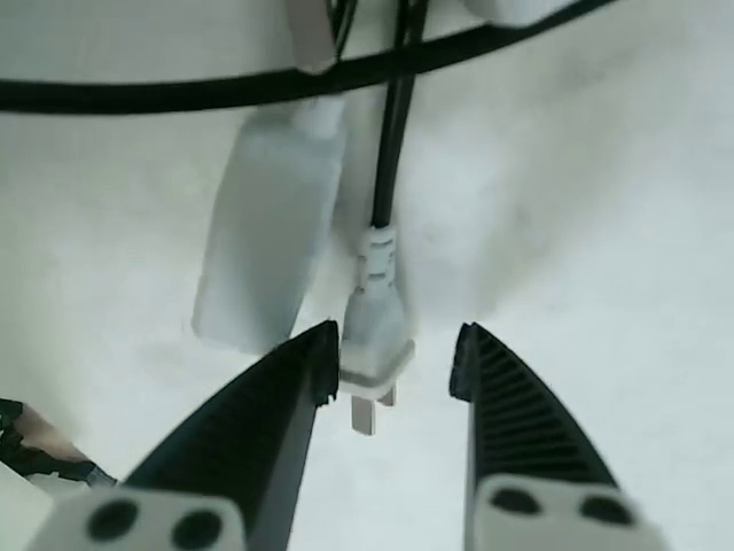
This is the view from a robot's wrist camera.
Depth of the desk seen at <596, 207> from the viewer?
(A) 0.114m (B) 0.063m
(A) 0.114m
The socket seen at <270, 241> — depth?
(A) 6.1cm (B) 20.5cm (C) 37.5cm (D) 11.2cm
(D) 11.2cm
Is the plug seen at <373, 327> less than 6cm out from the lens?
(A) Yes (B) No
(B) No
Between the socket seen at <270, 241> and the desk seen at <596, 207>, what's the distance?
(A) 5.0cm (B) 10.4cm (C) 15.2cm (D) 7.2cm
(D) 7.2cm
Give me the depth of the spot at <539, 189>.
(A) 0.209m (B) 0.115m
(B) 0.115m
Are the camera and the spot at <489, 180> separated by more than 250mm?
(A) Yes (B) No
(B) No
